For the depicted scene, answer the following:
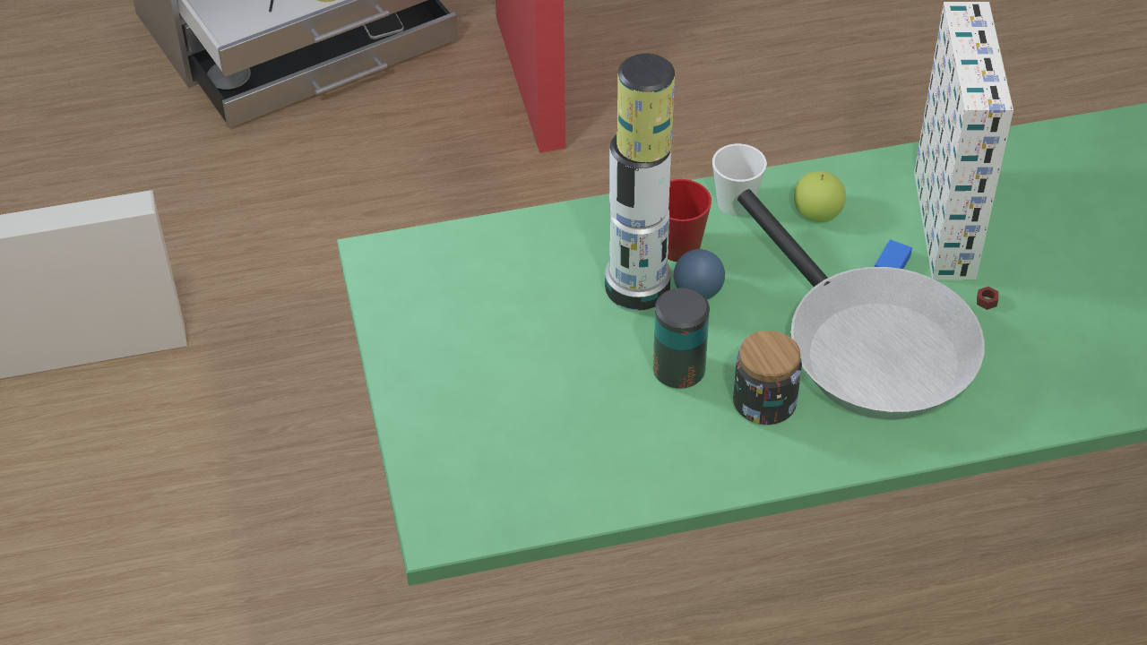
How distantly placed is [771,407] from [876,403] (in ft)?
0.470

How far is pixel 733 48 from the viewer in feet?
13.393

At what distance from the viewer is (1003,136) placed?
2.347 m

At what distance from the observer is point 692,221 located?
249.3 cm

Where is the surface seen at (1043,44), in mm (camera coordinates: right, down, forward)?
(991, -587, 4085)

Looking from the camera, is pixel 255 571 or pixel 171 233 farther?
pixel 171 233

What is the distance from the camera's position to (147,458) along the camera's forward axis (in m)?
3.374

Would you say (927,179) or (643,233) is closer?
(643,233)

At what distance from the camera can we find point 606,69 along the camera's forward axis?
4.042m

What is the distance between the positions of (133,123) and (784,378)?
2.044m

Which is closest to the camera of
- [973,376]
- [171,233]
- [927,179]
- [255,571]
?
[973,376]

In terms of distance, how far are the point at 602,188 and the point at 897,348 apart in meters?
1.427

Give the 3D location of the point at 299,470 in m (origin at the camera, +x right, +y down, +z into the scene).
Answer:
(-0.474, 0.257, 3.354)

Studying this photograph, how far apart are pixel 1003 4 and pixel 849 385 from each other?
1999mm

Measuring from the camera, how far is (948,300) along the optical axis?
2468 mm

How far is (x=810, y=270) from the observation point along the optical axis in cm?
248.8

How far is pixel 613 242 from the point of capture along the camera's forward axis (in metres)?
2.443
